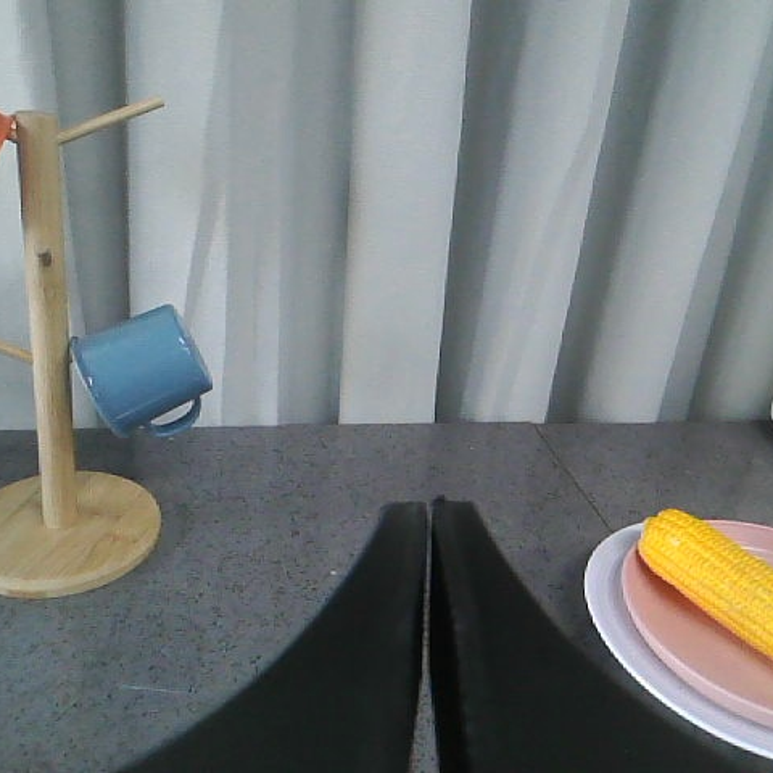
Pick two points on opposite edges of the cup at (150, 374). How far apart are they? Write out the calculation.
Actual size ≈ 7.0 cm
Opposite edges: (92, 398), (199, 355)
Size in the image = √((199 - 92)² + (398 - 355)²) = 115 px
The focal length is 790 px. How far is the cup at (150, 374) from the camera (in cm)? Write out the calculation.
Depth = focal length · actual size / size in the image = 790 · 7.0 / 115 = 48.1 cm
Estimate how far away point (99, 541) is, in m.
0.544
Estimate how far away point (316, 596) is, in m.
0.541
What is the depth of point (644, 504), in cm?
70.2
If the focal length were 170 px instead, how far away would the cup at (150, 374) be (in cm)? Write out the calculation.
Depth = focal length · actual size / size in the image = 170 · 7.0 / 115 = 10.3 cm
